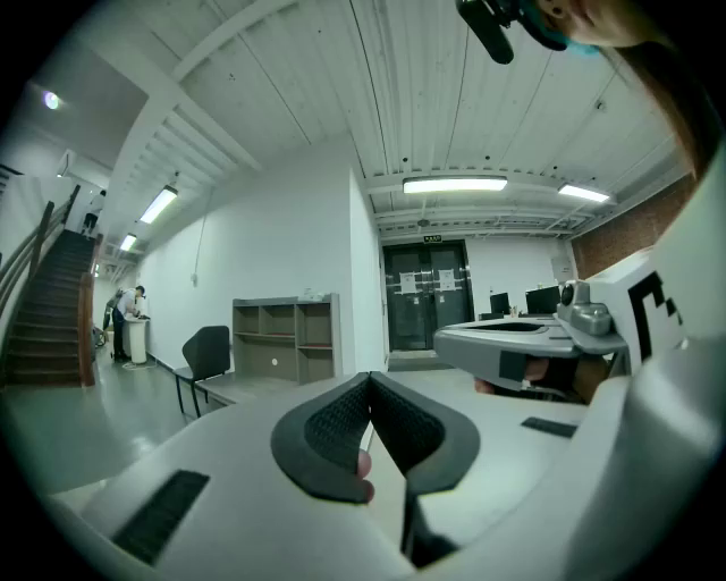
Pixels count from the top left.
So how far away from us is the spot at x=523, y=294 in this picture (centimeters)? Its depth is about 302.2 centimeters.
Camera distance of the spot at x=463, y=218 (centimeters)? The spot at x=463, y=218 sits about 289.9 centimeters away.
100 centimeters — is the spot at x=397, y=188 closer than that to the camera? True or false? false
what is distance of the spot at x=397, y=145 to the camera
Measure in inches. I'd say 58.4 inches.
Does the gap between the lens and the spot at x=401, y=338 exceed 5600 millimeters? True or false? false
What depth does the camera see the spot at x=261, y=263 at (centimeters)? Depth: 129.9 centimeters.
